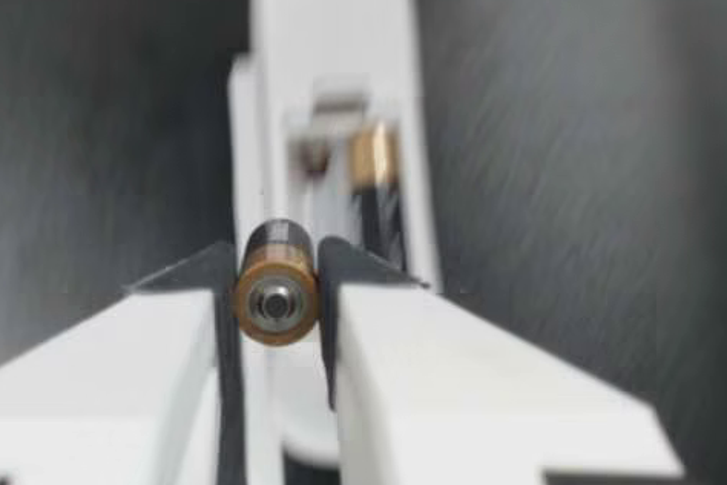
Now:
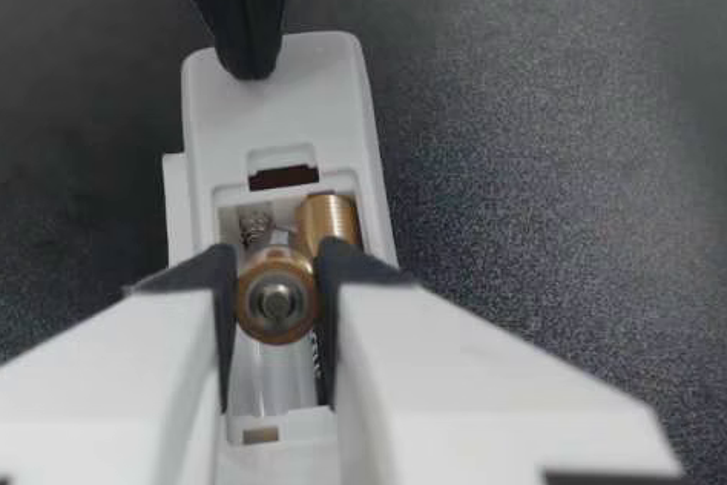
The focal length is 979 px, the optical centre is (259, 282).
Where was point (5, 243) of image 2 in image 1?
[96, 140]
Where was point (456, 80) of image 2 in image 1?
[495, 4]
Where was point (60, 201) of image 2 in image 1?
[142, 104]
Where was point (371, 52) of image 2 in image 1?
out of view
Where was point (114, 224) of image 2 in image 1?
[190, 128]
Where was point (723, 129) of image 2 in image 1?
out of view
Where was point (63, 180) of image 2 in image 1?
[144, 83]
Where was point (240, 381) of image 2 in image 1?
hidden
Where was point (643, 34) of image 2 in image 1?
out of view
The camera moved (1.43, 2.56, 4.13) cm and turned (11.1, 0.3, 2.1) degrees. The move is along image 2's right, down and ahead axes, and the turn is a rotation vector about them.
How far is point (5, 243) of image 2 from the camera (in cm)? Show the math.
Same point in image 1: (96, 140)
Lens distortion: small
With the camera's turn undone = (96, 140) rotated by (-11.1, -0.3, -2.1) degrees = (91, 337)
Parallax in y = 337 − 243 = 94 px
Pixels from centre = 337 − 282 = 55 px
Depth = (focal length × move down − pixels from centre × move ahead) / parallax = (979 × 2.56 − 55 × 4.13) / 94 = (2506.24 − 227.15) / 94 = 2279.09 / 94 = 24.2 cm
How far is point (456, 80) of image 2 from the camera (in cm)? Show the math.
Same point in image 1: (495, 4)
Lens distortion: small
With the camera's turn undone = (495, 4) rotated by (-11.1, -0.3, -2.1) degrees = (475, 193)
Parallax in y = 193 − 80 = 113 px
Pixels from centre = 193 − 282 = -89 px
Depth = (focal length × move down − pixels from centre × move ahead) / parallax = (979 × 2.56 − (-89) × 4.13) / 113 = (2506.24 − (-367.57)) / 113 = 2873.81 / 113 = 25.4 cm
